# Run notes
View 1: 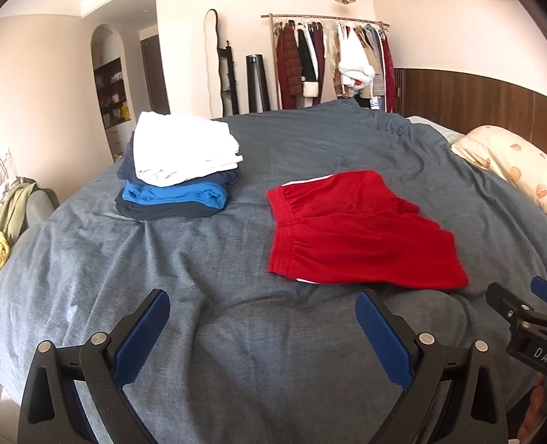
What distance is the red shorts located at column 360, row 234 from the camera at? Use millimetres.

Somewhere near 313 millimetres.

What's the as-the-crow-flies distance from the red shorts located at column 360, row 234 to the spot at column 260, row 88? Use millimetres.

~1784 millimetres

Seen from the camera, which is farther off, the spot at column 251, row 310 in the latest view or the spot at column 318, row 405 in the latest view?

I'd go with the spot at column 251, row 310 in the latest view.

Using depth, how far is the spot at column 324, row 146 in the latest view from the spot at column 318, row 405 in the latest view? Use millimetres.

Looks like 742 millimetres.

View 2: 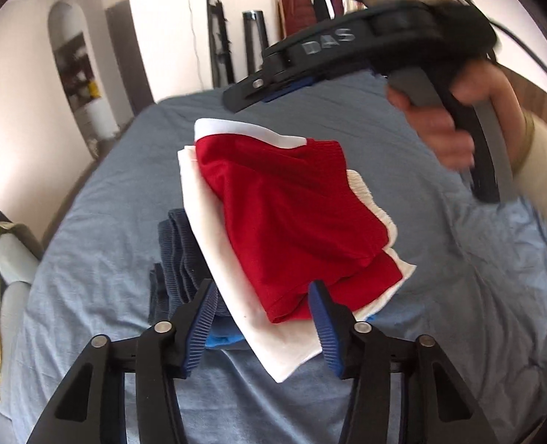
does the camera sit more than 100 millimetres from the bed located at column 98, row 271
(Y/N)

Y

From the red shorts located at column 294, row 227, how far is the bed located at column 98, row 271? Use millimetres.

Estimated: 389 millimetres.

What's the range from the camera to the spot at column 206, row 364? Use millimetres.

Close to 233 millimetres.

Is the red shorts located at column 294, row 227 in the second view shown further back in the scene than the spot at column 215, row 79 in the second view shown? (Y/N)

N

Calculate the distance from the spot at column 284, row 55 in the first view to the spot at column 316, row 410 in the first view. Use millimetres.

1812 millimetres

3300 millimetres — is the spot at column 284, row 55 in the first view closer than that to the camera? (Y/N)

Y

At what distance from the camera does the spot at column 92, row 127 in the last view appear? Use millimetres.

I'd say 2176 millimetres.

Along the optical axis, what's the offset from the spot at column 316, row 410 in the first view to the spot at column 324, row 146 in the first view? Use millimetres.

Around 605 millimetres, I think.

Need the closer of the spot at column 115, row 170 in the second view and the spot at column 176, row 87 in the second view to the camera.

The spot at column 115, row 170 in the second view, I think.

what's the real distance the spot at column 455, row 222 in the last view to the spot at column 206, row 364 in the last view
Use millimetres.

Roughly 502 millimetres in a straight line.

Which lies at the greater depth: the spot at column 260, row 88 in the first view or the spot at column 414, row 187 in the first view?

The spot at column 260, row 88 in the first view lies farther out.

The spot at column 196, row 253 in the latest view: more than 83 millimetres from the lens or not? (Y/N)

Y

